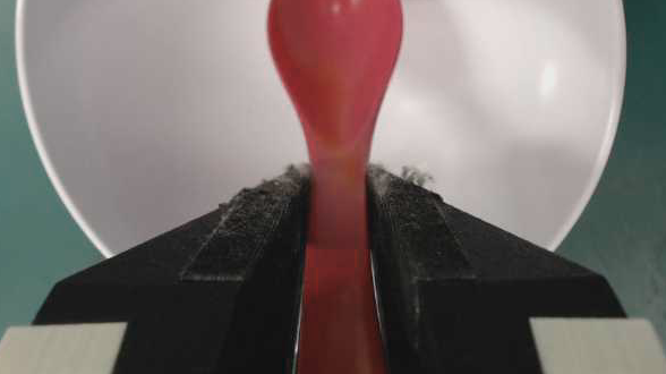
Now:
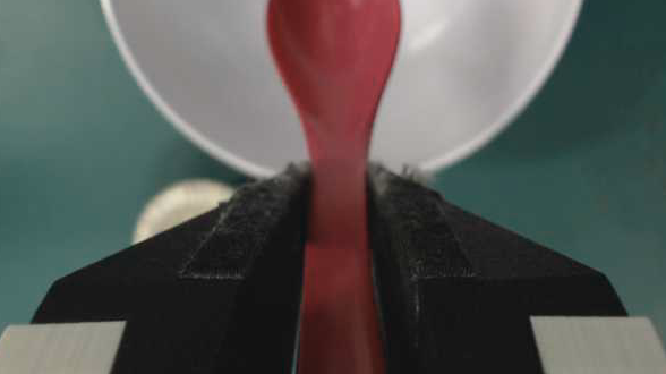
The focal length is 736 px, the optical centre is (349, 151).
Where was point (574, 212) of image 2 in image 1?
hidden
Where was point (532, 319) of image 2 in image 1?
on the gripper
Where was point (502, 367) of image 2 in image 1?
on the gripper
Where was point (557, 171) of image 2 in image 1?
hidden
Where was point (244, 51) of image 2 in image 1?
[200, 145]
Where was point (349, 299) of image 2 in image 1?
moved
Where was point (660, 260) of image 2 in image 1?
out of view
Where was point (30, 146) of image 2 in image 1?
out of view
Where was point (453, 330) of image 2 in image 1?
on the gripper
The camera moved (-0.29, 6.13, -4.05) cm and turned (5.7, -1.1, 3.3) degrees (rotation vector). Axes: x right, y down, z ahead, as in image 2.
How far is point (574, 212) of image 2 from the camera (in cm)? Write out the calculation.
In image 1: hidden, so can't triangulate
Depth ~ 29.3 cm
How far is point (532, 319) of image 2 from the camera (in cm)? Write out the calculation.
In image 1: it moves with the camera, so can't triangulate
Depth ~ 8.3 cm
